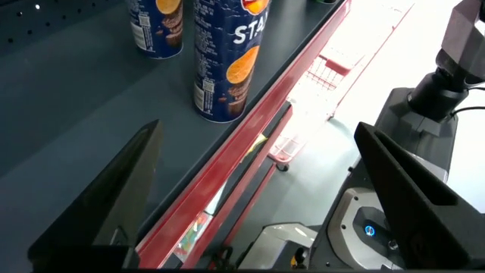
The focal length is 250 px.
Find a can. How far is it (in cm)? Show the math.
Position in the image: (157, 22)
Endpoints: (132, 29), (182, 29)
Span in the image = 182 - 132 = 50 px
Real span: about 6.7 cm
Distance from the camera = focal length * real span / span in the image = 250 * 6.7 / 50 = 33.5 cm
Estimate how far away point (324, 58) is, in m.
0.787
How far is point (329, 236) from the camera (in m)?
0.393
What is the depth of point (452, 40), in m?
0.408
